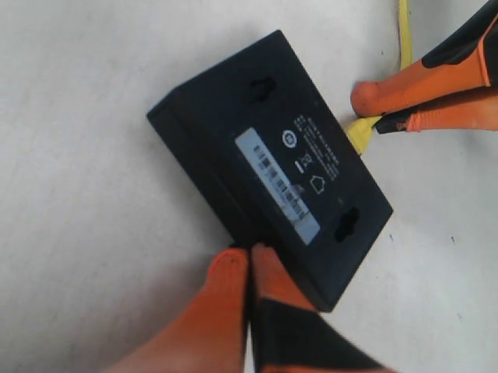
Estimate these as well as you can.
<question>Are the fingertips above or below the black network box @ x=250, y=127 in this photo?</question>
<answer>below</answer>
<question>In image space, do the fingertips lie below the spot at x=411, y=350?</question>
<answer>no</answer>
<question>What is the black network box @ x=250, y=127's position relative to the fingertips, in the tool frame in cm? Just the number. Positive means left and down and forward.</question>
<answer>[0.1, -4.3, 1.3]</answer>
